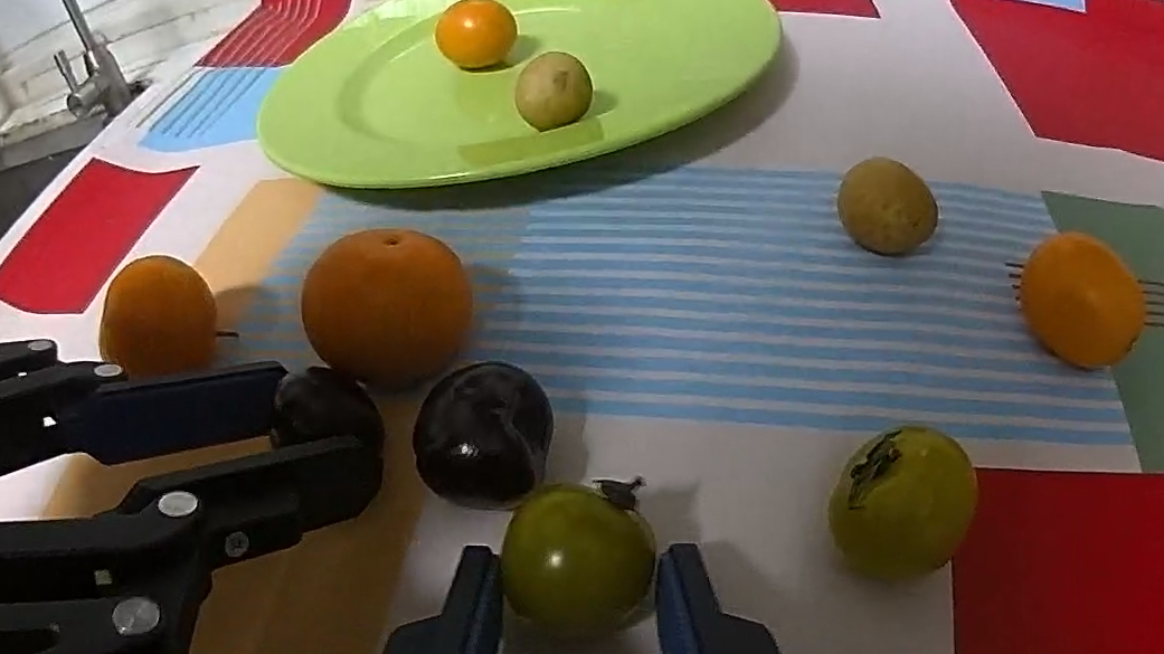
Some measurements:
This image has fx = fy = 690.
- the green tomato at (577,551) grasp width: 26 millimeters
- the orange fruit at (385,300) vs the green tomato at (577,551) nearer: The green tomato
